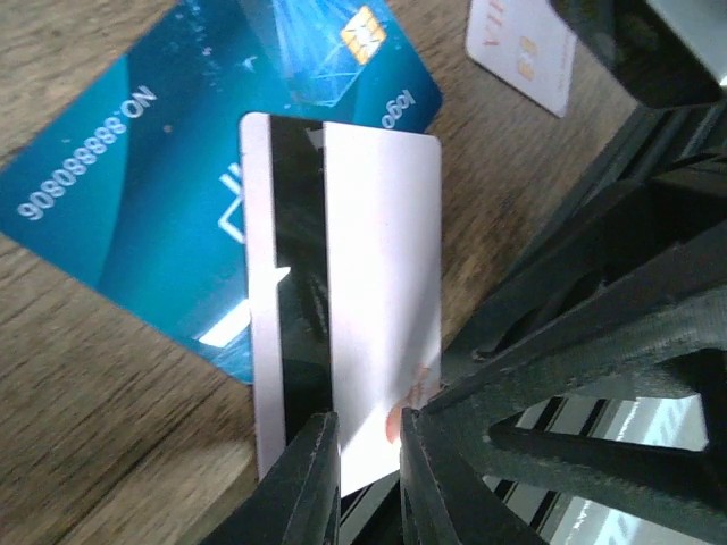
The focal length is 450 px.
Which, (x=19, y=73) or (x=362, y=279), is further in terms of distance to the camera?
(x=362, y=279)

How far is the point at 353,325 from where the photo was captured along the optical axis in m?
0.102

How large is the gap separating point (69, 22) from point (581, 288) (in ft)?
0.494

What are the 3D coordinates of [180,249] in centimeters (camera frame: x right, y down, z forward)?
(-3.3, -0.5, 7.8)

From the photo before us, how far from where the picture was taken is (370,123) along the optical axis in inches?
3.97

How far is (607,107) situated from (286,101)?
142 millimetres

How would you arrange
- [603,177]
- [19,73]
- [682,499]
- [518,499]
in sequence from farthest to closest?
[603,177] → [518,499] → [682,499] → [19,73]

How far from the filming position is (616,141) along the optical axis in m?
0.180

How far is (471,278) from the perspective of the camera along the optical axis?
5.09 inches

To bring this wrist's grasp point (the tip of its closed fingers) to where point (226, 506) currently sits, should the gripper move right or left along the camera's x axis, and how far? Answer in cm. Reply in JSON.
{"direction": "left", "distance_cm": 2.9}

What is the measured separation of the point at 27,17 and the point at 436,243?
0.090 meters

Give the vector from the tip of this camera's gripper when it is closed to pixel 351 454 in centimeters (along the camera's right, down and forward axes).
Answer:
(-0.5, 0.8, 1.1)

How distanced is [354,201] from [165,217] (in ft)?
0.132

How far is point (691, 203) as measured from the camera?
0.338 ft

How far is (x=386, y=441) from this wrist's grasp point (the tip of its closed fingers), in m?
0.020

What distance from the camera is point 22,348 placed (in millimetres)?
65

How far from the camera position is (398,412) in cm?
11.4

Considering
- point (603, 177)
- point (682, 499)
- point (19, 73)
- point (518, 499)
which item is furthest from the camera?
point (603, 177)

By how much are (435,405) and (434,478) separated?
0.131 ft

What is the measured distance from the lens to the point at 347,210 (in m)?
0.098

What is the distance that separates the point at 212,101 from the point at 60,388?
0.177 ft

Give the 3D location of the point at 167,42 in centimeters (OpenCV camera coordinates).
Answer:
(-3.4, -3.9, 7.4)

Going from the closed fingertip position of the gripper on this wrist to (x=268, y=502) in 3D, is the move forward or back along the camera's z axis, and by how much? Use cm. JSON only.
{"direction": "back", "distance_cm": 3.7}

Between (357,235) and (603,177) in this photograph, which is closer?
(357,235)

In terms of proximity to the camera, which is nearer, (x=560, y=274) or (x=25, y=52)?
(x=25, y=52)

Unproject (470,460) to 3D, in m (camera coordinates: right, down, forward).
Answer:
(0.024, 0.043, 0.103)

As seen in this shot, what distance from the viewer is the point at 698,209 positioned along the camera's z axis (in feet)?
0.329
